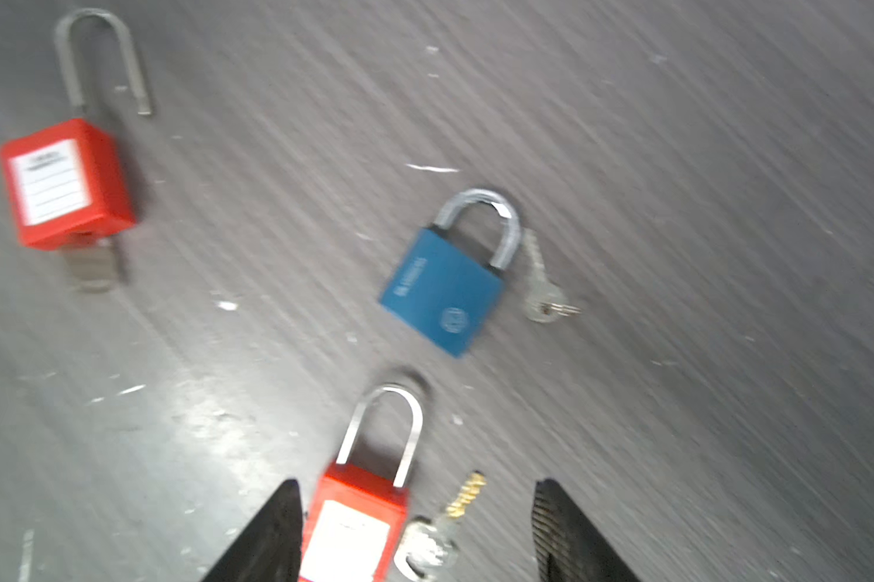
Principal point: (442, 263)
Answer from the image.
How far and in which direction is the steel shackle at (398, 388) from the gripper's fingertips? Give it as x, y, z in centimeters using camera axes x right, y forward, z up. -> [-1.0, 8.2, 0.2]
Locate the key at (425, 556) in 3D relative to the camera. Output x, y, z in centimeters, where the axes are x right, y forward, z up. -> [0.2, 18.1, -12.2]
